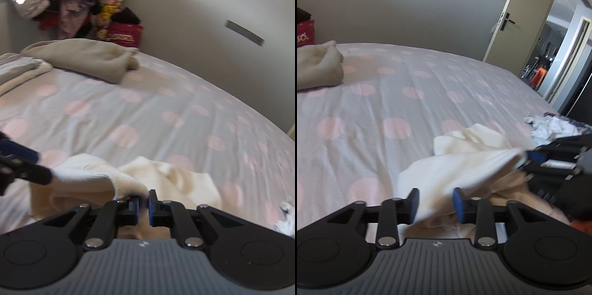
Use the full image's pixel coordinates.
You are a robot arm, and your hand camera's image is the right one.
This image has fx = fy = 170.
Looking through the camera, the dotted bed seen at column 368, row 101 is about 40.5 cm away.
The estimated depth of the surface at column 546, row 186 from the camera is 13.1 cm.
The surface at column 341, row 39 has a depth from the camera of 123.4 cm.
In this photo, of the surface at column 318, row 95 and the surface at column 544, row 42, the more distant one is the surface at column 544, row 42.
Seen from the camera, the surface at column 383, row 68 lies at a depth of 58.1 cm.
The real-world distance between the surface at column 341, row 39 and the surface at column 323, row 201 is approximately 179.9 cm.
